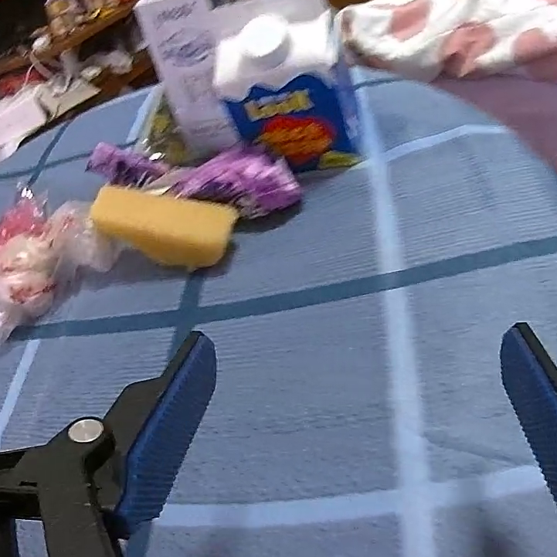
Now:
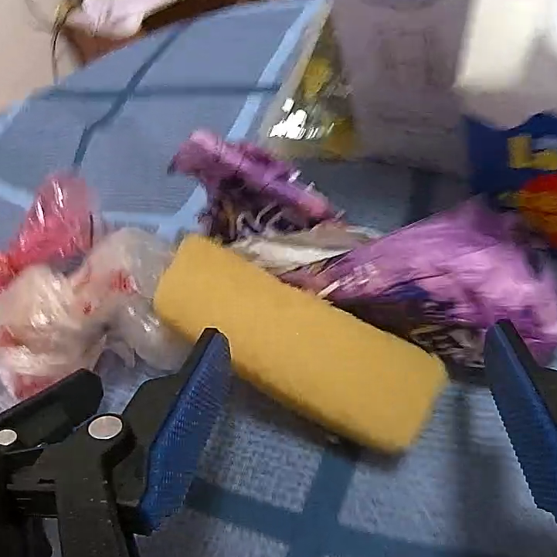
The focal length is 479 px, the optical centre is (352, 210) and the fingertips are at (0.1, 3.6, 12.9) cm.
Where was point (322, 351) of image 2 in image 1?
[173, 212]
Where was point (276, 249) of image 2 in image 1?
[148, 192]
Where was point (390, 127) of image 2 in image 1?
[202, 135]
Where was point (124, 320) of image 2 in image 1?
[72, 244]
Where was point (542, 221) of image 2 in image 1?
[282, 148]
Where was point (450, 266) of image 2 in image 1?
[228, 167]
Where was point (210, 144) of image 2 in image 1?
[107, 147]
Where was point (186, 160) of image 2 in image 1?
[95, 160]
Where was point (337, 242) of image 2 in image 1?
[176, 177]
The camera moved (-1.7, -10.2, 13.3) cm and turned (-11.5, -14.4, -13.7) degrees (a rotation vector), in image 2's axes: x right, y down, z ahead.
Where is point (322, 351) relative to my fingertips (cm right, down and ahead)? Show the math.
Same point in image 1: (173, 212)
Lens distortion: small
Corrected for the turn = (173, 212) rotated by (11.5, 14.4, 13.7) degrees = (313, 90)
Parallax in y = 90 - 351 = -261 px
Pixels from centre = 90 - 210 = -120 px
Depth = (focal length × move down - pixels from centre × move ahead) / parallax = (479 × (-10.2) - (-120) × 13.3) / (-261) = (-4885.8 - (-1596)) / (-261) = -3289.8 / (-261) = 12.6 cm
Right of the camera = (x - centre x) × depth / focal length = (322 - 352) × 12.6 / 479 = -0.8 cm
Down from the camera = (y - centre y) × depth / focal length = (351 - 210) × 12.6 / 479 = 3.7 cm
Offset = (right, down, depth) - fingertips = (-0.8, 3.7, 12.6) - (0.1, 3.6, 12.9) = (-0.9, 0.1, -0.3) cm
Is that point where the fingertips would close? yes
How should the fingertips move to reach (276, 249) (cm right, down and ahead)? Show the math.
Same point in image 1: (148, 192)
Lens distortion: significant, but it mostly cancels in the depth
Corrected for the turn = (148, 192) rotated by (11.5, 14.4, 13.7) degrees = (294, 66)
Parallax in y = 66 - 249 = -183 px
Pixels from centre = 66 - 210 = -144 px
Depth = (focal length × move down - pixels from centre × move ahead) / parallax = (479 × (-10.2) - (-144) × 13.3) / (-183) = (-4885.8 - (-1915.2)) / (-183) = -2970.6 / (-183) = 16.2 cm
Right of the camera = (x - centre x) × depth / focal length = (276 - 352) × 16.2 / 479 = -2.6 cm
Down from the camera = (y - centre y) × depth / focal length = (249 - 210) × 16.2 / 479 = 1.3 cm
Offset = (right, down, depth) - fingertips = (-2.6, 1.3, 16.2) - (0.1, 3.6, 12.9) = (-2.7, -2.3, 3.3) cm
Is that point where the fingertips would close? no
